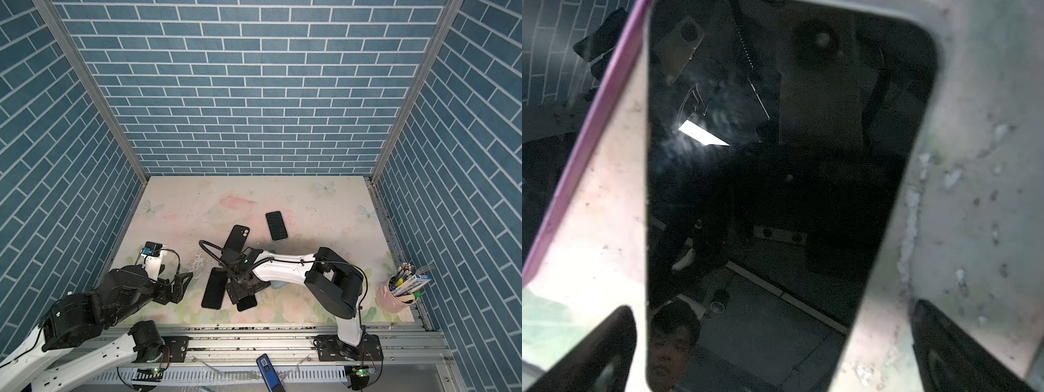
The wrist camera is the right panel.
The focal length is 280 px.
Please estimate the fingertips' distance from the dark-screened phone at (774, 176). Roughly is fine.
0.05 meters.
